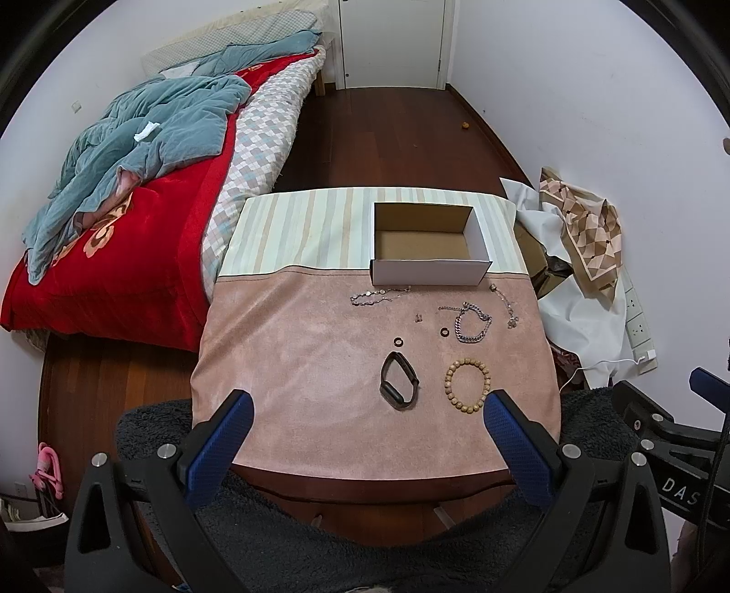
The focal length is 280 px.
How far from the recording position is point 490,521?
263mm

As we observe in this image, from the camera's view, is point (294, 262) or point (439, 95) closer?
point (294, 262)

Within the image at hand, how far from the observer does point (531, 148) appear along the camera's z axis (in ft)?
3.404

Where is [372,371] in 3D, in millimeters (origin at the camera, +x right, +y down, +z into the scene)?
(7, 87, 393)

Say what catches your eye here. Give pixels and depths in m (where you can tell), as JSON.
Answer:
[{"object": "wooden bead bracelet", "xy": [469, 385]}, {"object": "open white cardboard box", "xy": [429, 271], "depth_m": 0.412}]

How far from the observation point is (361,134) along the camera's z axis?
4.693 feet

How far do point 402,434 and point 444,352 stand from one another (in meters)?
0.136

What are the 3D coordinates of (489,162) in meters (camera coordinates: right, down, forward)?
(0.697, -0.840, 1.323)

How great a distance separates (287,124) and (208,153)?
305mm

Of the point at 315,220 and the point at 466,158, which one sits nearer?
the point at 315,220

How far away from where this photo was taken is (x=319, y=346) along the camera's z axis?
411 mm

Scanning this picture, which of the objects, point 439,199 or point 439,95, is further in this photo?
point 439,95

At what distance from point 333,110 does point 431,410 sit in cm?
202.9

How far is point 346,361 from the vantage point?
1.311ft

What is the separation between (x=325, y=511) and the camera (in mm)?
651

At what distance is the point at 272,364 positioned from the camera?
15.68 inches

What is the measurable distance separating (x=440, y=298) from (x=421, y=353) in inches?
3.96

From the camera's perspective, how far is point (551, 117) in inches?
31.54
